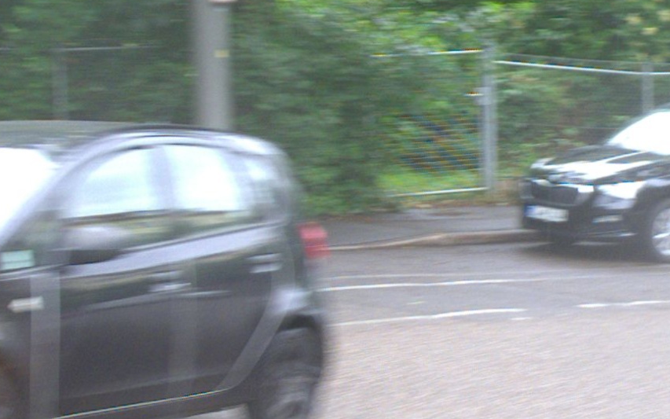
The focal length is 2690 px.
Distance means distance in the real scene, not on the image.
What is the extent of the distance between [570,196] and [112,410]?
13.8 m

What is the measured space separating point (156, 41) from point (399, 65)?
2.46 meters

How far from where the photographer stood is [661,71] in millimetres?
31725

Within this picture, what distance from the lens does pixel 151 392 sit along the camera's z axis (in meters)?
11.9

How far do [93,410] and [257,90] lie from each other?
15.3m

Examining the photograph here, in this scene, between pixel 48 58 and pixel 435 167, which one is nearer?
pixel 48 58

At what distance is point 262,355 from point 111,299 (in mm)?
1124

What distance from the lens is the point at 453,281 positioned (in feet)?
72.3

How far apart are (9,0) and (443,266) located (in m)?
6.99

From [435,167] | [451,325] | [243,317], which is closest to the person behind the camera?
[243,317]

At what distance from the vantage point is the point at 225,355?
1245cm

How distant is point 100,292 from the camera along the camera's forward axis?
37.9ft

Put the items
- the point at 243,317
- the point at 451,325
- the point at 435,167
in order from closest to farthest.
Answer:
the point at 243,317 → the point at 451,325 → the point at 435,167

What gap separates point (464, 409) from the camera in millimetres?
14684

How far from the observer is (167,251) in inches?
466

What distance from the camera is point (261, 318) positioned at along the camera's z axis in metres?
12.7

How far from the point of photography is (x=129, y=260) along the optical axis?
38.9 feet

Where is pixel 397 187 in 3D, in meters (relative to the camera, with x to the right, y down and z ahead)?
(0.63, -0.22, 27.03)

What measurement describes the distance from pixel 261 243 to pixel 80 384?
55.6 inches

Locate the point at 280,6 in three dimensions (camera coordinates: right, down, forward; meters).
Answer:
(-0.54, -2.01, 26.87)

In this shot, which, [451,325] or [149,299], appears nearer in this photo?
[149,299]

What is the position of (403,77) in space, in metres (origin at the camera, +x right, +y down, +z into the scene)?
(0.70, -1.33, 27.32)
